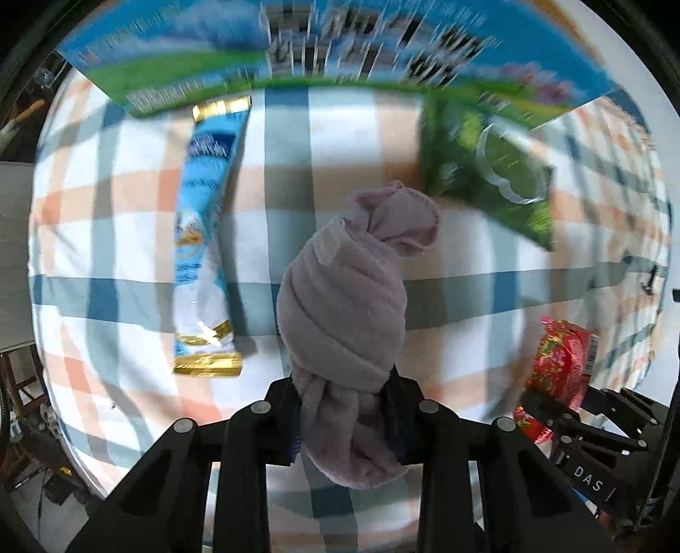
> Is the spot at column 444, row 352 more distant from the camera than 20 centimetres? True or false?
false
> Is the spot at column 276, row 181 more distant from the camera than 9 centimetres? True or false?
true
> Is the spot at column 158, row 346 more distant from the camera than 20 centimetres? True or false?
false
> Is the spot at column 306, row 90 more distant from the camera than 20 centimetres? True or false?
false
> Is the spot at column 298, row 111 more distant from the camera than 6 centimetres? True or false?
true
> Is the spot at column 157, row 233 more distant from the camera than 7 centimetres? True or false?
true
